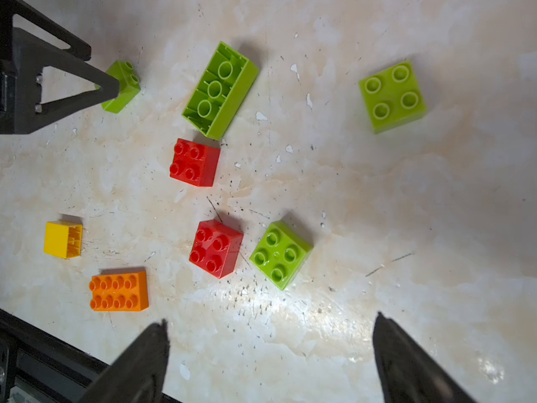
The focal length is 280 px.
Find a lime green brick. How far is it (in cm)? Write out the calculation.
Location: (281, 251)
Edges: (264, 273), (295, 232)
Size in the image = √((295 - 264)² + (273 - 232)²) = 51 px
Actual size ≈ 3.5 cm
Distance = focal length · actual size / size in the image = 280 · 3.5 / 51 = 19.2 cm
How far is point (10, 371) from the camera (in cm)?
33.3
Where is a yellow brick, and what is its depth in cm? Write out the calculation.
Location: (63, 233)
Edges: (44, 238), (81, 241)
Size in the image = √((81 - 44)² + (241 - 238)²) = 37 px
Actual size ≈ 4.1 cm
Distance = focal length · actual size / size in the image = 280 · 4.1 / 37 = 31.0 cm
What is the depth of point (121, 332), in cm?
27.7
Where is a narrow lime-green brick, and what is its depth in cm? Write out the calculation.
Location: (231, 72)
Edges: (199, 81), (240, 104)
Size in the image = √((240 - 199)² + (104 - 81)²) = 47 px
Actual size ≈ 3.9 cm
Distance = focal length · actual size / size in the image = 280 · 3.9 / 47 = 23.2 cm
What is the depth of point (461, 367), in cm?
16.9
